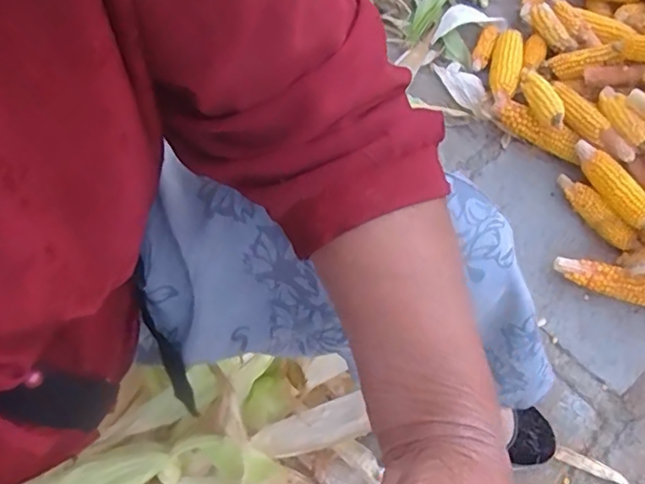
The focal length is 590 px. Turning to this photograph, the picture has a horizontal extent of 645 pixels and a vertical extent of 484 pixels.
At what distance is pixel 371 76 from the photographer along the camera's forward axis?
0.981ft

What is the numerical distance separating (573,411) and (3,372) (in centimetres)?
69.7

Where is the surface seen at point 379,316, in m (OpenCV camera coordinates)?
(0.027, 0.034, 0.271)

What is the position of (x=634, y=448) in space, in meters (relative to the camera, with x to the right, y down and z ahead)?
(0.400, 0.264, 0.720)

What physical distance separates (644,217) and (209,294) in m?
0.664

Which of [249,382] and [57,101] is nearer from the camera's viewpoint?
[57,101]

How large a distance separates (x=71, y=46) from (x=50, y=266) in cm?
9.3

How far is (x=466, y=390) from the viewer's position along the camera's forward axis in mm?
244

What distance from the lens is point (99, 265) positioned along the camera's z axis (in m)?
0.291

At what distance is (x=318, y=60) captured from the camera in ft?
0.910

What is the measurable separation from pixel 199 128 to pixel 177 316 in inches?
6.73

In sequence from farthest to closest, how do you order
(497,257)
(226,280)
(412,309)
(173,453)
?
(173,453) → (226,280) → (497,257) → (412,309)

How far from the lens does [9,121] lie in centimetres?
22.1

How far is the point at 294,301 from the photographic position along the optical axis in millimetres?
393

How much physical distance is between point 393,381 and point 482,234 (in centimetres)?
13.2

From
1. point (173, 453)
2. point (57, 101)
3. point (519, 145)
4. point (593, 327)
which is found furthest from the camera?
point (519, 145)

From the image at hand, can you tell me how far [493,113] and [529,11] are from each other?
22.3cm

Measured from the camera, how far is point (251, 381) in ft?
2.128

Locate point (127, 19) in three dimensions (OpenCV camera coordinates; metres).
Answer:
(-0.075, -0.086, 0.235)

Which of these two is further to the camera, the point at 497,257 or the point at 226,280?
the point at 226,280

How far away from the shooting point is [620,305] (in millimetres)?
807

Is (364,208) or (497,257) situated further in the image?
(497,257)

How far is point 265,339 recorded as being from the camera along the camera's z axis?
17.16 inches
